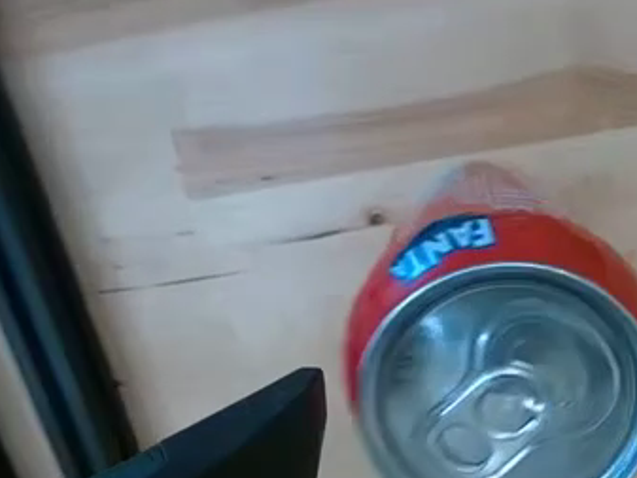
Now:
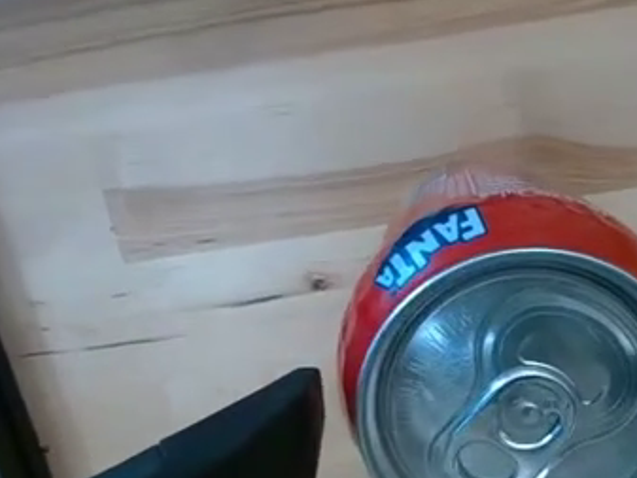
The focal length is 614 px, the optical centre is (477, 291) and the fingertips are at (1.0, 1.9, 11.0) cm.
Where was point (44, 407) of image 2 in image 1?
[118, 342]
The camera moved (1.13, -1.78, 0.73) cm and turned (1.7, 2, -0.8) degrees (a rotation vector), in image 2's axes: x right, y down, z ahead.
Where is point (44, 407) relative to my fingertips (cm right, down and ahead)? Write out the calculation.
In image 1: (118, 342)
Lens distortion: small
With the camera's turn undone = (118, 342) rotated by (-1.7, -2, 0.8) degrees = (87, 356)
Parallax in y = 356 - 407 = -51 px
Pixels from centre = 356 - 291 = 65 px
Depth = (focal length × move down - pixels from centre × move ahead) / parallax = (614 × (-1.78) - 65 × 0.73) / (-51) = (-1092.92 - 47.45) / (-51) = -1140.37 / (-51) = 22.4 cm
Right of the camera ≈ -16.0 cm
Down from the camera ≈ 4.3 cm
From the fingertips = (right, down, depth) - fingertips = (-16.0, 4.3, 22.4) - (1.0, 1.9, 11.0) = (-17.0, 2.4, 11.4) cm
Would closing now pinch that exact spot? no
